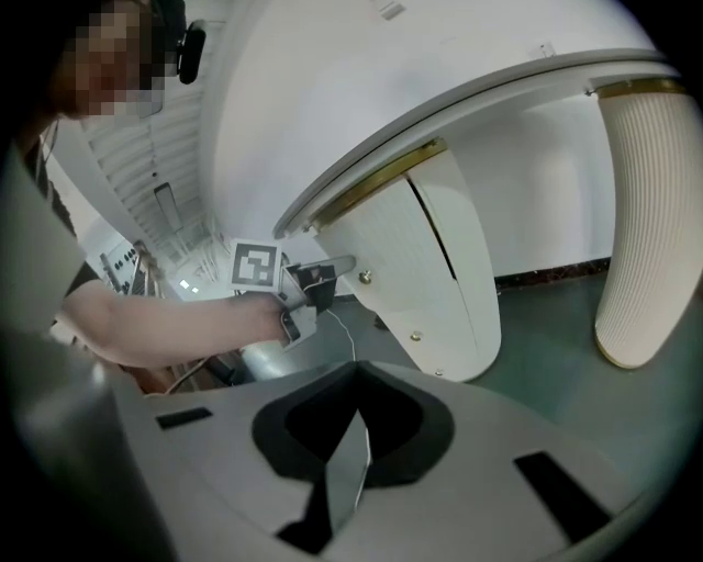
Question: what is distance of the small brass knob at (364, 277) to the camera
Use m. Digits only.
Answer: 0.326

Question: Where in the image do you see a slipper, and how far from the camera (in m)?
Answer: Slipper not found.

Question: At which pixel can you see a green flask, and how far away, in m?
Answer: Not in this picture.

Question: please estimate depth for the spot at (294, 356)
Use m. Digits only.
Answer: 1.370

